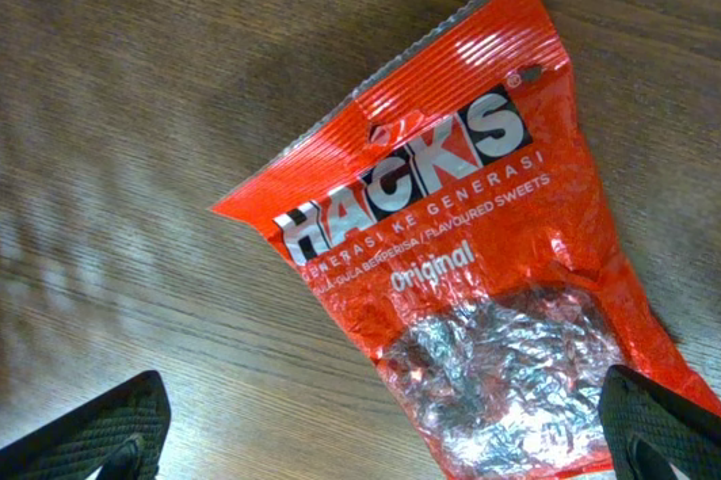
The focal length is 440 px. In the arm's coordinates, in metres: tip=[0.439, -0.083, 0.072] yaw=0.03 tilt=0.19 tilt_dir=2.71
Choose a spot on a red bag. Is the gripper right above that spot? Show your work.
Red bag: pixel (430, 209)
Going straight down, the gripper lands at: (411, 285)
Gap right in the picture: about 0.005 m
Gap up in the picture: about 0.026 m
Picture right, in the arm's axes = (cos(yaw), sin(yaw)) = (cos(0.03), sin(0.03)) = (1.000, 0.030)
Picture up, in the arm's axes = (-sin(yaw), cos(yaw)) = (-0.030, 1.000)
Move = gap right * picture right + gap up * picture up = 0.005 * (1.000, 0.030) + 0.026 * (-0.030, 1.000) = (0.004, 0.026) m
Target = tip + move = (0.439, -0.083) + (0.004, 0.026) = (0.443, -0.057) m
Distance to move = sqrt(0.004^2 + 0.026^2) = 0.026 m
Lined up (within 0.02 m)? 0.026 >= 0.02, so no
